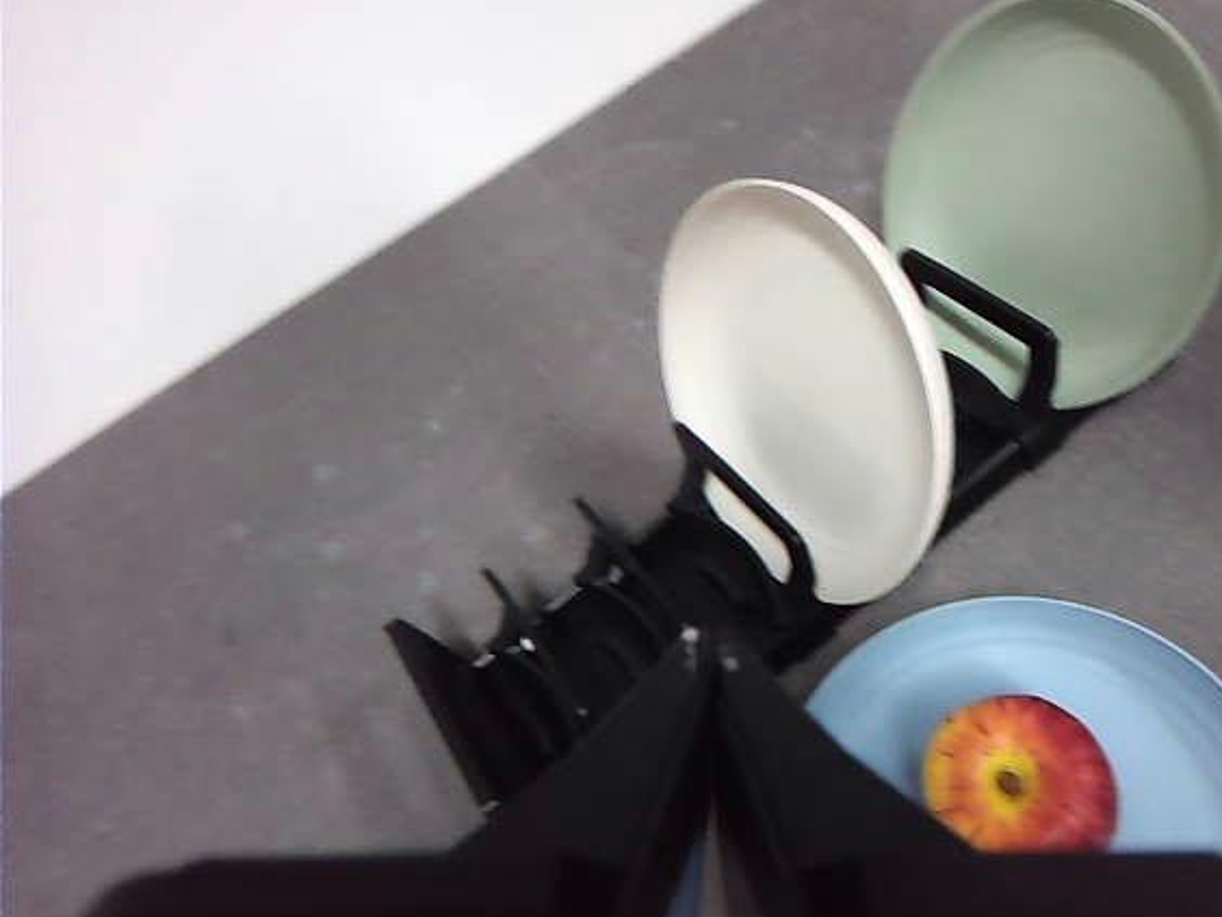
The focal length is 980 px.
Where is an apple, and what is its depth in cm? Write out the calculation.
Location: (1012, 768)
Edges: (921, 771), (1110, 771)
Apparent size = 1110 − 921 = 189 px
True size ≈ 6.7 cm
Depth = focal length × true size ÷ apparent size = 980 × 6.7 ÷ 189 = 34.7 cm
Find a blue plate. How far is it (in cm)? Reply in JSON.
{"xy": [1205, 783], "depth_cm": 39.2}
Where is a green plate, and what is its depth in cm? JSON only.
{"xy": [1062, 165], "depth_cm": 48.8}
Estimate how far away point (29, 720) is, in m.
0.605
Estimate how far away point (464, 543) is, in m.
0.594
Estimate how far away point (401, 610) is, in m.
0.575
